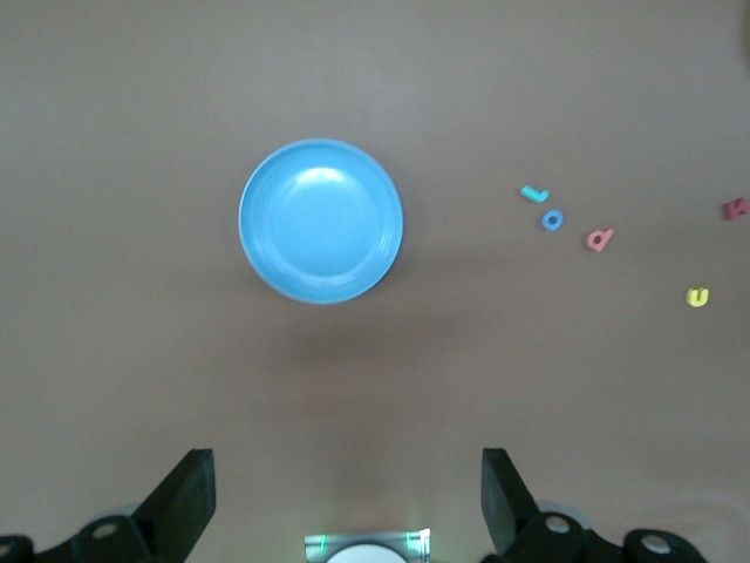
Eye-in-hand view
Q: Relative to the gripper, is the blue plate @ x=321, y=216 on the left?
A: yes
Q: Estimate how much forward motion is left before the fingertips draw even with the blue plate.
A: 0.413 metres
